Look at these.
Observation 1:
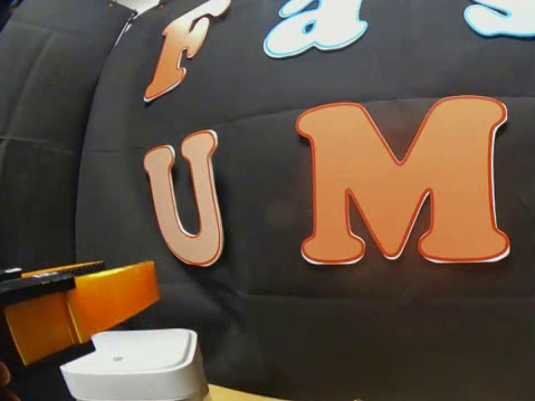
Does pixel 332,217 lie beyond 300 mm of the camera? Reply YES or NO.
YES
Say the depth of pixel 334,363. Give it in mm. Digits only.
632
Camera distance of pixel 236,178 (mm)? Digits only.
727
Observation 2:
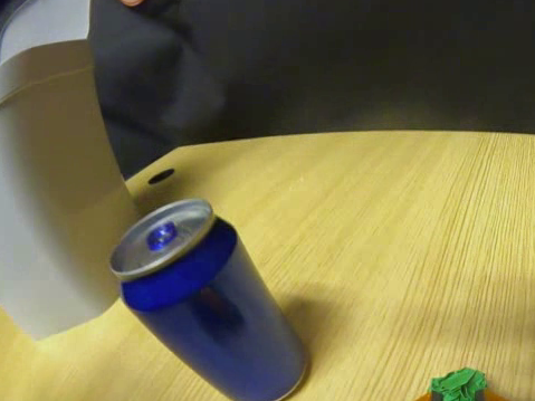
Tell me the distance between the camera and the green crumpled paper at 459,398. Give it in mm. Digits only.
109
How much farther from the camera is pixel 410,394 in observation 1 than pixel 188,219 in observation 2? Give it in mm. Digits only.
404
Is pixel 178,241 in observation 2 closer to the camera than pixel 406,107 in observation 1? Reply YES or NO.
YES
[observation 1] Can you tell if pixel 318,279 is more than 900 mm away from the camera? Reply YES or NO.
NO
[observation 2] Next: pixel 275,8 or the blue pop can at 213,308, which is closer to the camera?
blue pop can at 213,308
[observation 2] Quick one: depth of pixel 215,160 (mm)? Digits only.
586
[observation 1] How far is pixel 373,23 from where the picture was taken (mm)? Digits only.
597
